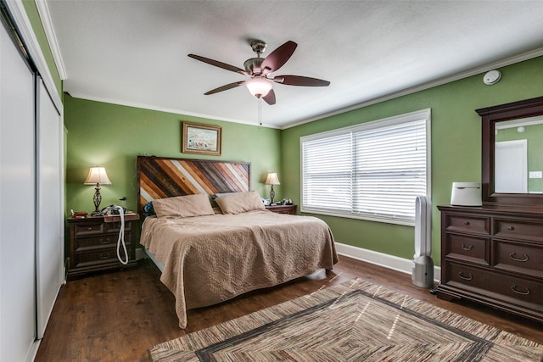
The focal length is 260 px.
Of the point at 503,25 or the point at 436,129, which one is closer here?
the point at 503,25

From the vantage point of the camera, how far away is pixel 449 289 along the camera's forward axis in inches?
102

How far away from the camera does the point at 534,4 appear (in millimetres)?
1815

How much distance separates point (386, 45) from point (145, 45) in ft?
7.10

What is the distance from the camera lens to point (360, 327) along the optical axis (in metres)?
2.14

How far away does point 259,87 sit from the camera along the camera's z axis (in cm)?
236

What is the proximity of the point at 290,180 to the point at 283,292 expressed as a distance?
2.93 m

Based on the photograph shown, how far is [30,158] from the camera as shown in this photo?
1725 mm

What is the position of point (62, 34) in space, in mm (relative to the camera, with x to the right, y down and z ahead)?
(-1733, -1216, 2172)

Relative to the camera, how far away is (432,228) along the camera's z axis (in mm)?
3152

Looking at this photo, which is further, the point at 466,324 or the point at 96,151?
the point at 96,151

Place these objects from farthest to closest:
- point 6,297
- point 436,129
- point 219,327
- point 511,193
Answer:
point 436,129
point 511,193
point 219,327
point 6,297

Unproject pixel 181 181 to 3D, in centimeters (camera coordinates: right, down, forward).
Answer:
(-151, 1, 438)

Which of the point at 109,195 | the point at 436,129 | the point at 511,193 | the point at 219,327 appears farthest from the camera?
the point at 109,195

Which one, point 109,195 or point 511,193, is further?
point 109,195

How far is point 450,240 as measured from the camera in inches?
105

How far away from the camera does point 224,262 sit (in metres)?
2.50

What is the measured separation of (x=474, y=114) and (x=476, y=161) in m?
0.52

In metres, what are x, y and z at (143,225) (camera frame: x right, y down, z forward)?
(-1.83, 0.63, 3.76)

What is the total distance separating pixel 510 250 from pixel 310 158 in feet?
10.5

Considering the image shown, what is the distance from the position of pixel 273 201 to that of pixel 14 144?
4.23 metres

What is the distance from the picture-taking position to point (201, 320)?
2268mm

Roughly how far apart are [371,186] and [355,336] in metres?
2.38
